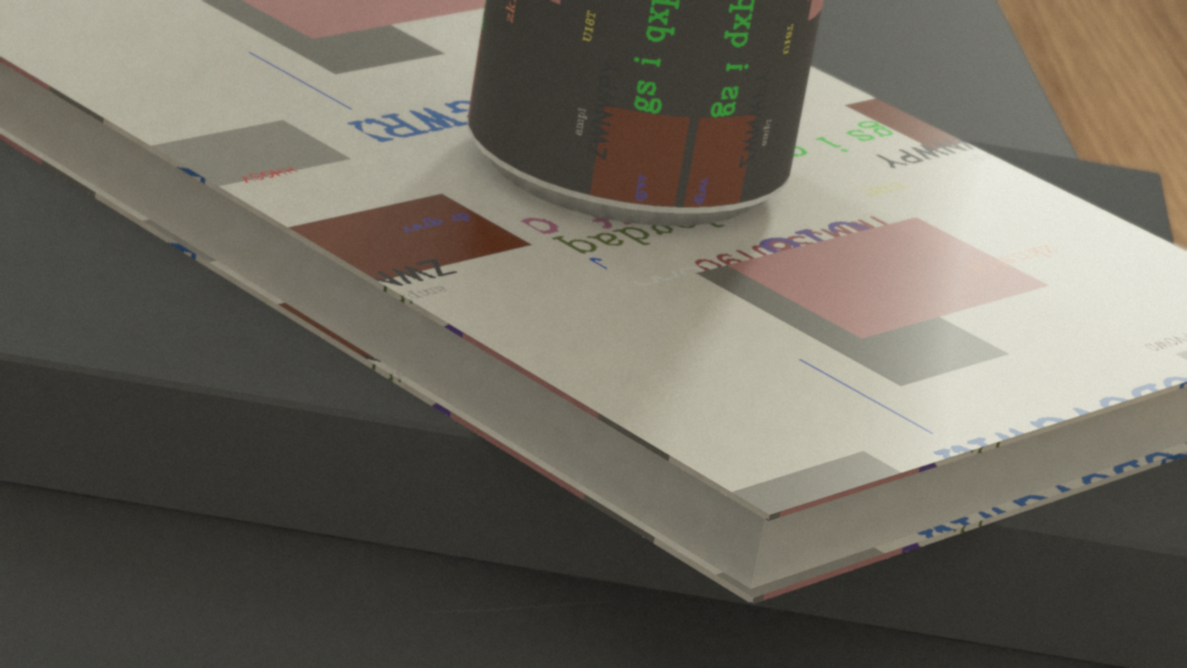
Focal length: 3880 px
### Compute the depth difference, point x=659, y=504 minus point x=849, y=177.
-0.100 metres

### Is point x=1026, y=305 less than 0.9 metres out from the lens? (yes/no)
yes

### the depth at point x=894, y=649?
0.571 metres

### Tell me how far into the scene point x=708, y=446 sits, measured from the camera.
0.542 metres

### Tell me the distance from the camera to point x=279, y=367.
0.576 metres

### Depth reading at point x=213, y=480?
0.572 metres

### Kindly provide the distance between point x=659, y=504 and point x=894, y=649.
0.050 metres

